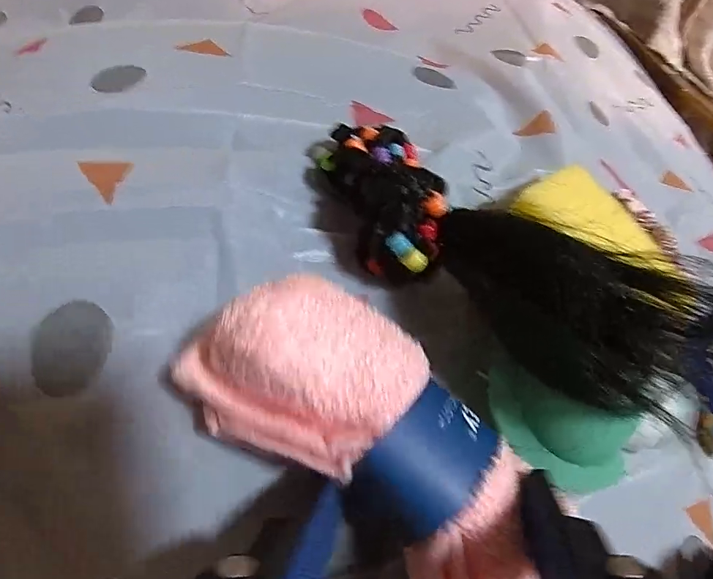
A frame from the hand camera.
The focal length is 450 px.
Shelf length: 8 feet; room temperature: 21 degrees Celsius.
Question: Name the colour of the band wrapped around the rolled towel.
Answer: The band is dark blue.

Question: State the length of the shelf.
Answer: The shelf is 8 feet long.

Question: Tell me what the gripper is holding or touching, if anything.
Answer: The gripper appears to be holding the rolled pink towel.

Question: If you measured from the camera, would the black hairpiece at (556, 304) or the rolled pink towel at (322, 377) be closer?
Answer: It's the rolled pink towel.

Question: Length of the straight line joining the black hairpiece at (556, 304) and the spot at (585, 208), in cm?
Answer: Somewhere around 9.2 cm.

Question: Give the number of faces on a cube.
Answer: Six faces

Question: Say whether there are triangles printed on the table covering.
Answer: Yes, there are.

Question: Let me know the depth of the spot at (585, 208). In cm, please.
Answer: Roughly 19.7 cm from the viewpoint.

